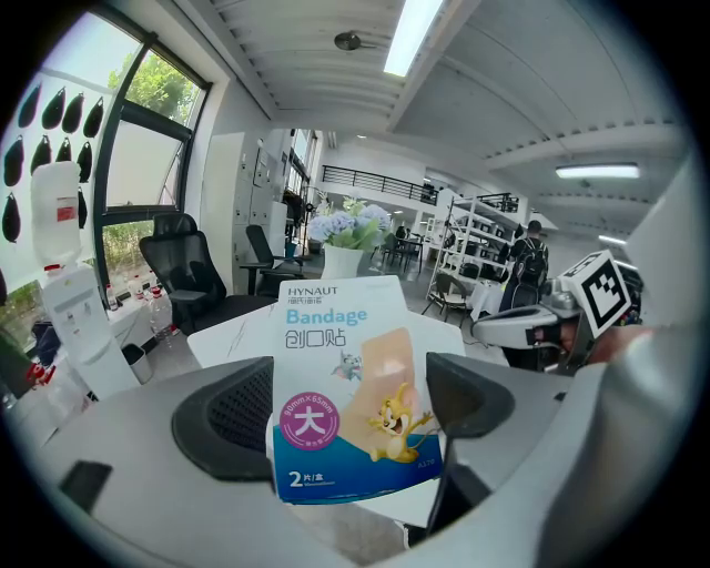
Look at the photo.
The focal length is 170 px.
Q: distance camera pixel [453, 159]
A rough figure will do.
A: The depth is 2.4 metres.
Q: distance camera pixel [246, 246]
A rough figure will do.
A: The depth is 1.7 metres.
Q: distance camera pixel [324, 146]
A rough figure will do.
A: The depth is 4.3 metres.
Q: distance camera pixel [274, 161]
A rough figure will do.
A: The depth is 1.8 metres.
Q: distance camera pixel [427, 149]
A rough figure will do.
A: The depth is 2.3 metres.
Q: distance camera pixel [271, 201]
A rough figure will do.
A: The depth is 2.0 metres.
Q: How far from the camera would you say pixel [486, 267] is? A rough figure will do.
A: Approximately 3.2 metres.
Q: I want to know how far pixel [453, 159] is from pixel [271, 201]. A rough figure will do.
A: Looks like 3.1 metres.
